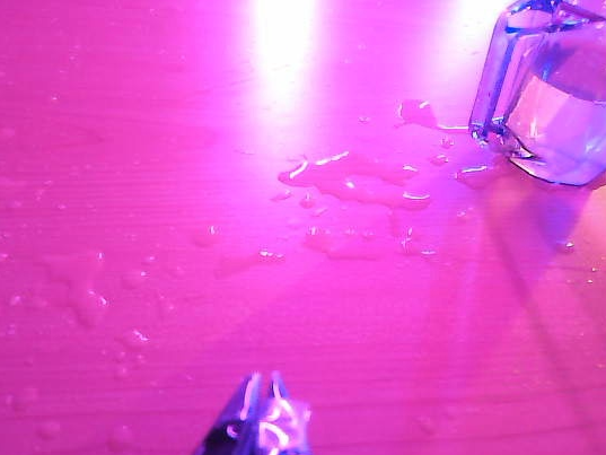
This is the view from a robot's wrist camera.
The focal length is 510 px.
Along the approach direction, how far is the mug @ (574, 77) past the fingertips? Close to 7.6 in.
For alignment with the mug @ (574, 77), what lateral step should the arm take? Should be 5.5 in to the right.
